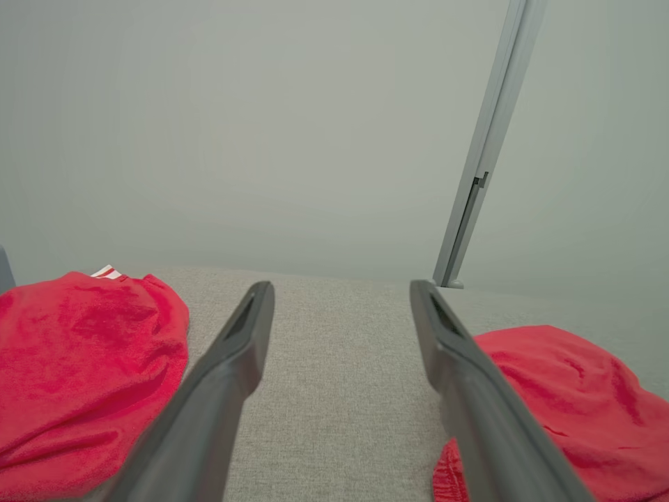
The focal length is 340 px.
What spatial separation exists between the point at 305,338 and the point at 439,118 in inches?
20.82

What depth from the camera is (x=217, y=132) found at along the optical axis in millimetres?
653

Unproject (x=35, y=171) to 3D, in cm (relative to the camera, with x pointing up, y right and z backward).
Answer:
(15.2, -56.9, -65.9)

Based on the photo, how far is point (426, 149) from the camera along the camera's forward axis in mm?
686

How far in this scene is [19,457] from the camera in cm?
17.4

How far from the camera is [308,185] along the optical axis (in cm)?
70.1

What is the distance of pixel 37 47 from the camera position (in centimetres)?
57.9

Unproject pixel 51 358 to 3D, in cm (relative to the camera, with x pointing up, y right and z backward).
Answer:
(-7.3, -19.2, -22.9)

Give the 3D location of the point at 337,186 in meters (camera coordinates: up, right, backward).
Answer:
(0.131, 0.006, -0.706)

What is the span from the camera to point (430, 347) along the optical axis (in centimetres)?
8.2

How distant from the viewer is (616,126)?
68.3cm

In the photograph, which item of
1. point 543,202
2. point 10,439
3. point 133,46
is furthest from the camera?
point 543,202

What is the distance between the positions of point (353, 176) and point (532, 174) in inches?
15.35

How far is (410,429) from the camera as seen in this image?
9.82 inches

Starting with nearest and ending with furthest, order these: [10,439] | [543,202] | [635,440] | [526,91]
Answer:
1. [10,439]
2. [635,440]
3. [526,91]
4. [543,202]

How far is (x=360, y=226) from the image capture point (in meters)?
0.74

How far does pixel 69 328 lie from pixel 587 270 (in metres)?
1.00

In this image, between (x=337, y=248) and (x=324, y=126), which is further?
(x=337, y=248)

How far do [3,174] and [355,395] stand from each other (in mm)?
797

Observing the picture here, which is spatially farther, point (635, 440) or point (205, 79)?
point (205, 79)

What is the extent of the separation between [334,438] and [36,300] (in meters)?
0.25

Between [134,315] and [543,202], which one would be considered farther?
[543,202]

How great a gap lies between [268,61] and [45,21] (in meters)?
0.36
